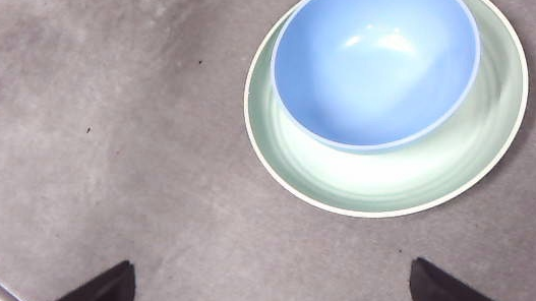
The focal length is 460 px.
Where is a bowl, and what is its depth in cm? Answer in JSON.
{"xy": [376, 59], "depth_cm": 37.0}
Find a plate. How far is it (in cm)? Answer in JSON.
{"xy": [493, 139], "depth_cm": 30.9}
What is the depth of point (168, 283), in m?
0.35
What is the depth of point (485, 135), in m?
0.32
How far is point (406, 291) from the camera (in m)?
0.31
